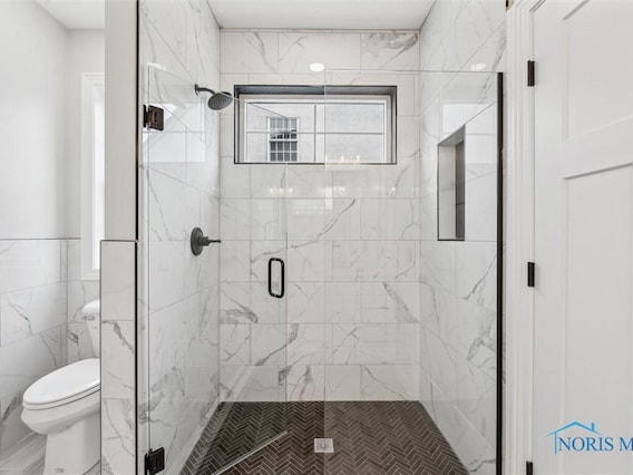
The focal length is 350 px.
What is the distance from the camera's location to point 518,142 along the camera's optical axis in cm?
137

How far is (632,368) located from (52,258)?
2.91 m

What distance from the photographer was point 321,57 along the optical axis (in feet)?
8.70

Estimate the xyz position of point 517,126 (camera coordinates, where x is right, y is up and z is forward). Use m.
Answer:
(0.78, 0.43, 1.38)

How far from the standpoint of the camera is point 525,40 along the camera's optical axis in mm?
1342

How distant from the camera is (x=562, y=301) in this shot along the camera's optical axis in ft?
3.85

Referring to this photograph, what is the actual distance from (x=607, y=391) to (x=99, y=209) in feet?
9.56

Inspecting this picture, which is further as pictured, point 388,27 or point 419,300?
point 388,27

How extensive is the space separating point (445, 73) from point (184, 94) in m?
1.27

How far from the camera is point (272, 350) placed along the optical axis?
83.2 inches

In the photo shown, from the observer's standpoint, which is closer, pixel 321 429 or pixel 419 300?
pixel 419 300

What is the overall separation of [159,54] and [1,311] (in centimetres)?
167

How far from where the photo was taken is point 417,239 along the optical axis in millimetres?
1706

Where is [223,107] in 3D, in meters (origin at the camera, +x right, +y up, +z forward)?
(-0.52, 0.72, 1.97)

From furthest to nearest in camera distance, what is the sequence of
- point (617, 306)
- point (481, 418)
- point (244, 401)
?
point (244, 401)
point (481, 418)
point (617, 306)

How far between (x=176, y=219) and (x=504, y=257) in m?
1.49

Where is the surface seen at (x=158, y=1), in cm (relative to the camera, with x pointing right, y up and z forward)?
(-72, 107, 160)

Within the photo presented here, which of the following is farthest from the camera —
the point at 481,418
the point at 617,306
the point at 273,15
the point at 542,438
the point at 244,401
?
the point at 273,15

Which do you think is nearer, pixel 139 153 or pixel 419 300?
pixel 139 153

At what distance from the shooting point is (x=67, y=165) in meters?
2.46

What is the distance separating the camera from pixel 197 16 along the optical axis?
2.13 meters

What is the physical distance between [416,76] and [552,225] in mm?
953

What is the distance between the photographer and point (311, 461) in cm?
187
